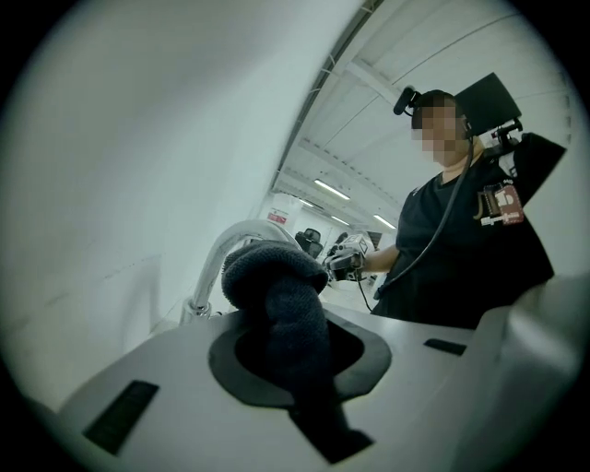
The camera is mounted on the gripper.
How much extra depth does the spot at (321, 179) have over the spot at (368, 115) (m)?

The spot at (321, 179) is 2.46 meters farther back.

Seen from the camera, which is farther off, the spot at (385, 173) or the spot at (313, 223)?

The spot at (313, 223), I'd say.

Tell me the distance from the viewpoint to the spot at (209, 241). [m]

Around 0.35 meters.

